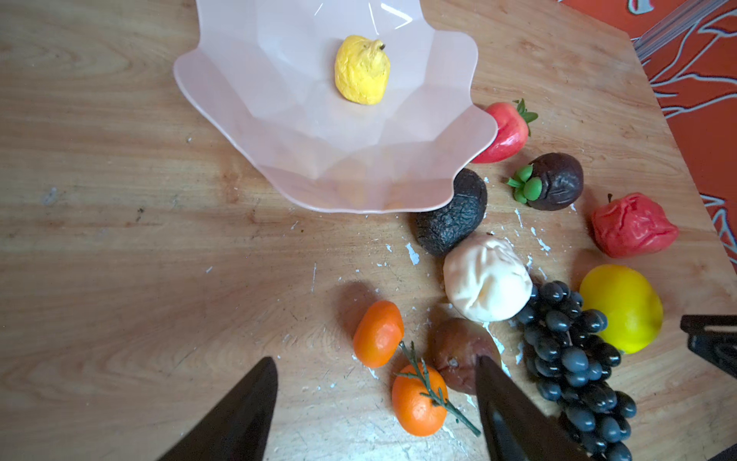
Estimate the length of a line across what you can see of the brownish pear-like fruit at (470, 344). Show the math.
True span ≈ 4.7 cm
Edge pixels: (441, 374), (486, 329)
Span in the image = √((486 - 441)² + (374 - 329)²) = 64 px
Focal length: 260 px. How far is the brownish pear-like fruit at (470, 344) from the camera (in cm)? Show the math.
Depth = focal length × true span / span in the image = 260 × 4.7 / 64 = 19.1 cm
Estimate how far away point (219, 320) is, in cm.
17.9
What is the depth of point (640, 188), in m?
0.420
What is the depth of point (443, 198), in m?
0.186
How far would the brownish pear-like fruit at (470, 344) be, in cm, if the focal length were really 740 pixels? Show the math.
Depth = focal length × true span / span in the image = 740 × 4.7 / 64 = 54.3 cm
